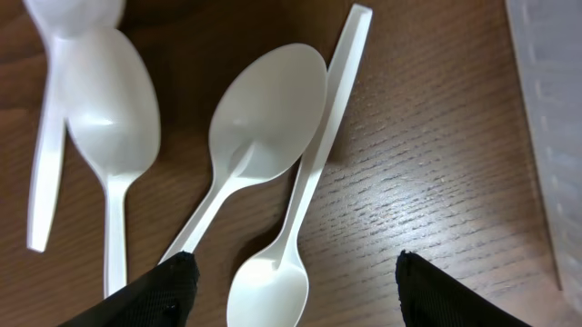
Does the surface at column 233, row 298 sit beyond the 3 in mark from the camera? Reply YES or NO. Answer: YES.
Does the surface at column 121, row 267 sit beyond the 8 in mark from the camera? Reply YES or NO. Answer: NO.
Does the surface at column 215, row 264 sit beyond the 10 in mark from the camera? Reply YES or NO. Answer: NO.
Does the surface at column 436, row 201 sit beyond the 8 in mark from the camera? Reply YES or NO. Answer: NO.
Does the surface at column 346, row 103 sit beyond the 2.1 in mark from the camera? Reply YES or NO. Answer: YES.
Does the surface at column 405, row 183 sit beyond the 3 in mark from the camera? Reply YES or NO. Answer: YES.
